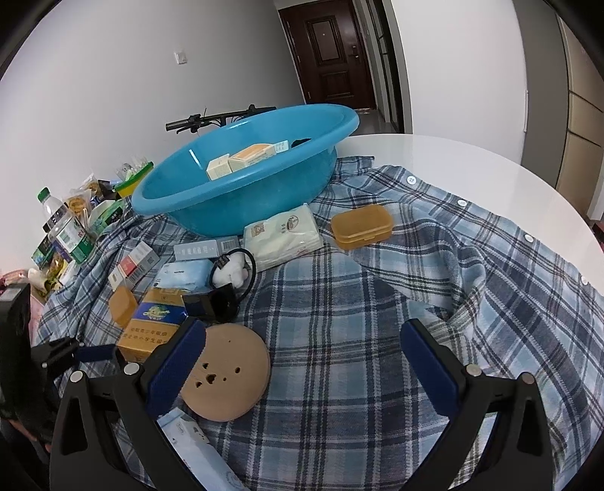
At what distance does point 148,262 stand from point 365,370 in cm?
31.2

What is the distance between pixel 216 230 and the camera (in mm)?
254

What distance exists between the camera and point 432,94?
101.2 cm

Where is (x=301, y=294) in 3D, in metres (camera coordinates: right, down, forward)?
(0.000, 0.036, 0.196)

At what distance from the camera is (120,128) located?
661mm

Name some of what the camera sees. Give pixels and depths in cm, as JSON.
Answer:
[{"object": "tan round disc", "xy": [227, 374], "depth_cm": 14.4}, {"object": "black box", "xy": [212, 305], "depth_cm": 17.4}, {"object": "white tissue pack", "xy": [282, 236], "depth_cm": 21.9}, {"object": "basin", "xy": [242, 196], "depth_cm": 21.3}]

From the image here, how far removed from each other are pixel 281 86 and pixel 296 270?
310.6 centimetres

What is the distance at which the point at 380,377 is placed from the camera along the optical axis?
12.9cm

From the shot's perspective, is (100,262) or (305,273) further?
(100,262)

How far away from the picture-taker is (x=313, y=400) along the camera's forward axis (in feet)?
0.435

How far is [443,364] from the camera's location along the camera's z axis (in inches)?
2.55

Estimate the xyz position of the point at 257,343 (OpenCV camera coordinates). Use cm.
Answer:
(-3.2, 6.6, 15.9)

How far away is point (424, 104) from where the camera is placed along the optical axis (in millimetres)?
1083

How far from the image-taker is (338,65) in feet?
9.343

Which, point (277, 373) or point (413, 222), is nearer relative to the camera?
point (277, 373)

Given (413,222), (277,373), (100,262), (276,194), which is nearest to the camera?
(277,373)

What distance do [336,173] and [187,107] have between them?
4.078ft

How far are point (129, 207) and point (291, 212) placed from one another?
443 millimetres
